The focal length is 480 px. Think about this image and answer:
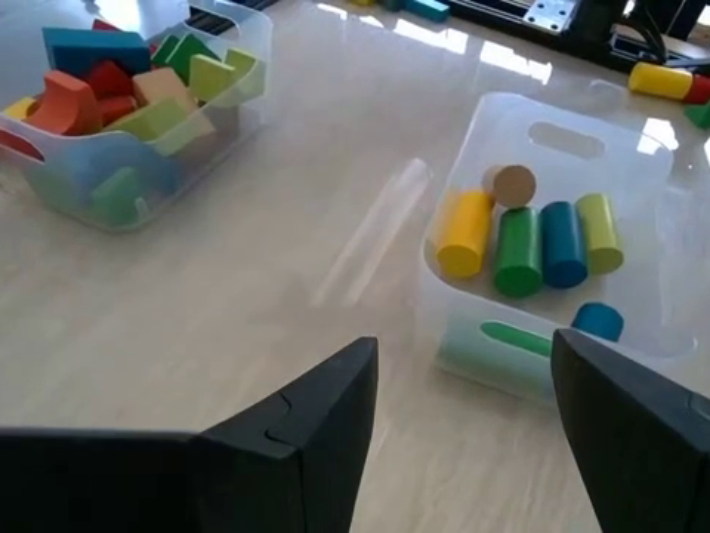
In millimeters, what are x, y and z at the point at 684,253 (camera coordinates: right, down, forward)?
(265, -10, 359)

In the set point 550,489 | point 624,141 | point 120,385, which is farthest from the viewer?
point 624,141

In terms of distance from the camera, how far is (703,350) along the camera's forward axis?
299 millimetres

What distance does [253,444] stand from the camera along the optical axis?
0.058 meters

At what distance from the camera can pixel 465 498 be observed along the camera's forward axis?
0.767 feet

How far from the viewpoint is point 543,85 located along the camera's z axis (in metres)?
0.514

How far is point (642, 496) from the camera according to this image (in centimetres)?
6.6

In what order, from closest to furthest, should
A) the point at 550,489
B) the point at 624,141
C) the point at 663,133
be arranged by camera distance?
1. the point at 550,489
2. the point at 624,141
3. the point at 663,133

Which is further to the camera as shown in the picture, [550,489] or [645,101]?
[645,101]

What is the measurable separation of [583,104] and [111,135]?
451 millimetres

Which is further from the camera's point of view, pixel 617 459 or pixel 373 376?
pixel 373 376

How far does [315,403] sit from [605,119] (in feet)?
1.709

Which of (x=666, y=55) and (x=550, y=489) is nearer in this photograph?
(x=550, y=489)

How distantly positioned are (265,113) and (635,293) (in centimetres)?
33.0

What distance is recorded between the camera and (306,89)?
18.27 inches

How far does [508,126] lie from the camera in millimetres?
334

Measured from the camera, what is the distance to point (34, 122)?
1.091 ft

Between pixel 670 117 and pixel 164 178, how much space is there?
1.688ft

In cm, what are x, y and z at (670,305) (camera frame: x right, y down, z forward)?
(22.8, 2.8, 32.2)

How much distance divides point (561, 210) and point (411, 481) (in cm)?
21.2

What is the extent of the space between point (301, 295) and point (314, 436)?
9.81 inches

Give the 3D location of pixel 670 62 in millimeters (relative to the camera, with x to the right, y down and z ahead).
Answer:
(382, -247, 542)

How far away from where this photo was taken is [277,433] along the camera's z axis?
0.200 ft
